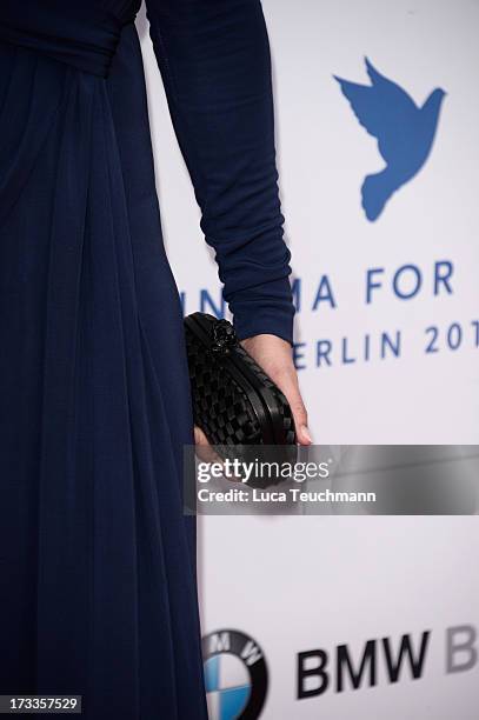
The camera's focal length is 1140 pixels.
Which is at less depth: the point at 338,38 or the point at 92,239?
point at 92,239
Quick one: depth of the black clutch bag in millimetres?
1059
How far from the camera would you say the point at 305,4 is in millimetres?
1540
